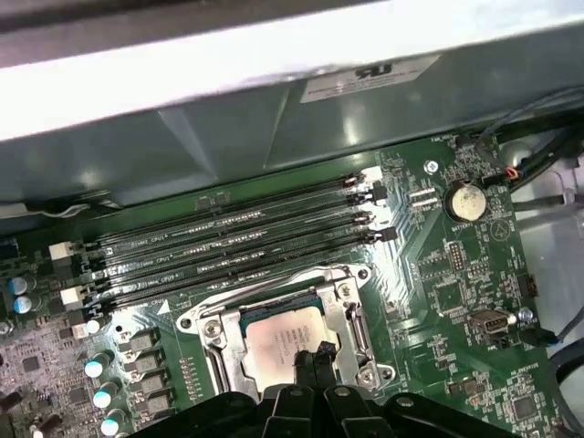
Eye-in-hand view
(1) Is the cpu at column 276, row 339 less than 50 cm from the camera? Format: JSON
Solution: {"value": true}
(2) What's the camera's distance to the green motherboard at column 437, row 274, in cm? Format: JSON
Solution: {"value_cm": 20.0}
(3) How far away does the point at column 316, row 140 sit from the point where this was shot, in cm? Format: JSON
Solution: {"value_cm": 13.6}
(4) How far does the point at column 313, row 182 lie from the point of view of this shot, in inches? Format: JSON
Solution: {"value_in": 7.5}
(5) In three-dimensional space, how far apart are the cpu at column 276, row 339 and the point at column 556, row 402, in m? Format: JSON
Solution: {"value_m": 0.167}
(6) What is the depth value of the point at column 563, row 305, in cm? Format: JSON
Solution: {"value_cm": 22.5}
